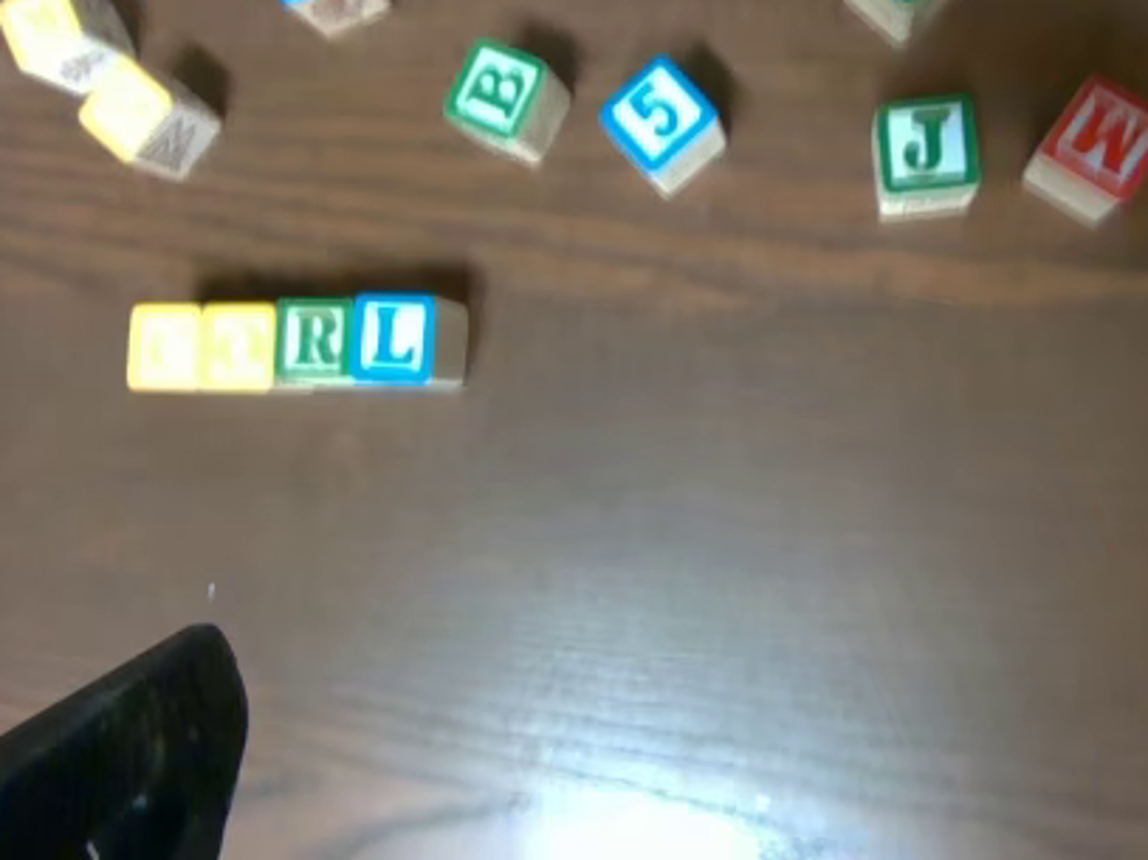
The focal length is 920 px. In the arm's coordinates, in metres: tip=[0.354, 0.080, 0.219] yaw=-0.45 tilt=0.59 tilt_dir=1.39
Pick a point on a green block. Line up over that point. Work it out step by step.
Green block: pixel (314, 336)
Going straight down, the gripper lands at: (796, 538)
Gap right in the image ≈ -0.166 m
Gap up in the image ≈ 0.068 m
Image right, in the arm's axes = (cos(yaw), sin(yaw)) = (cos(-0.45), sin(-0.45)) = (0.900, -0.435)
Image up, in the arm's axes = (-sin(yaw), cos(yaw)) = (0.435, 0.900)
Move = gap right × image right + gap up × image up = -0.166 × (0.900, -0.435) + 0.068 × (0.435, 0.900) = (-0.120, 0.133) m
New position = tip + move = (0.354, 0.080) + (-0.120, 0.133) = (0.234, 0.213) m
Distance to move = √((-0.120)² + 0.133²) = 0.179 m
Lined up to begin with (within 0.02 m)? 0.179 ≥ 0.02, so no
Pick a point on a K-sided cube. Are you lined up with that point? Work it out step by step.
K-sided cube: pixel (1098, 156)
Going straight down, the gripper lands at: (796, 538)
Gap right in the image ≈ 0.095 m
Gap up in the image ≈ 0.119 m
Image right, in the arm's axes = (cos(yaw), sin(yaw)) = (cos(-0.45), sin(-0.45)) = (0.900, -0.435)
Image up, in the arm's axes = (-sin(yaw), cos(yaw)) = (0.435, 0.900)
Move = gap right × image right + gap up × image up = 0.095 × (0.900, -0.435) + 0.119 × (0.435, 0.900) = (0.137, 0.066) m
New position = tip + move = (0.354, 0.080) + (0.137, 0.066) = (0.491, 0.146) m
Distance to move = √(0.137² + 0.066²) = 0.152 m
Lined up (within 0.02 m)? 0.152 ≥ 0.02, so no
